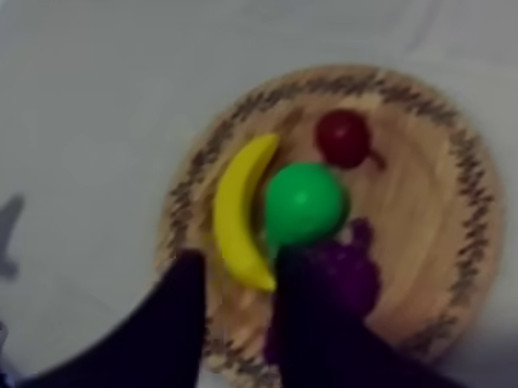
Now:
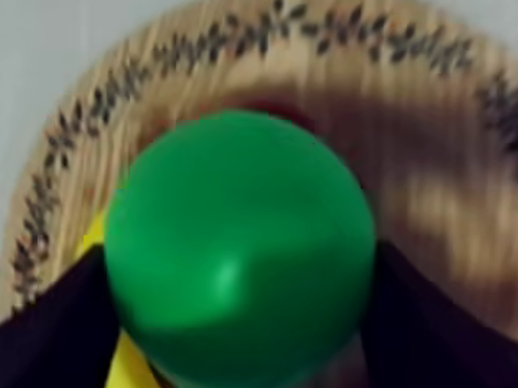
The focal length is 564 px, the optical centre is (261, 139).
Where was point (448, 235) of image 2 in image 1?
[415, 199]
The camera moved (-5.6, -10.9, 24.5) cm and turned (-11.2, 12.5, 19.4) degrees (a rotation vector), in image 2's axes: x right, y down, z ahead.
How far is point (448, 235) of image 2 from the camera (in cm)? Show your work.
Match in image 1: (415, 199)
Lens distortion: too large to triangulate
Depth by eye ≈ 22.6 cm
